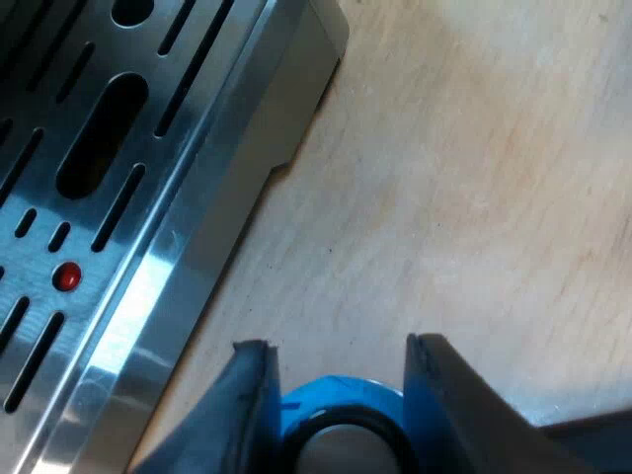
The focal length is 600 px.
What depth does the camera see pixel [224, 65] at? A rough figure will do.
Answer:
23 cm
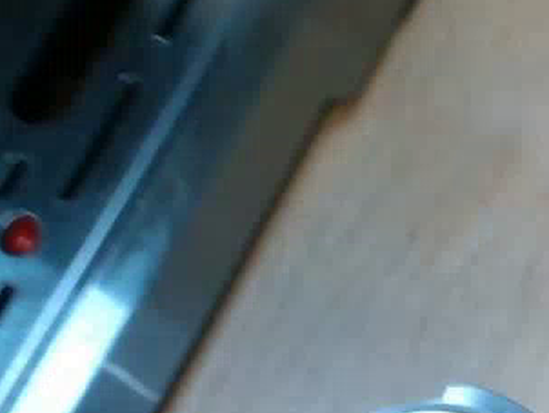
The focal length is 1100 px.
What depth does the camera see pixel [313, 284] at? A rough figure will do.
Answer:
31 cm
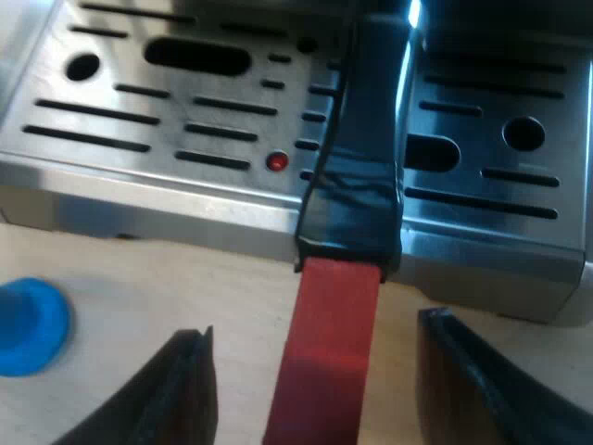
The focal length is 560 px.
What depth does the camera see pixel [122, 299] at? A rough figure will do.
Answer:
30 cm
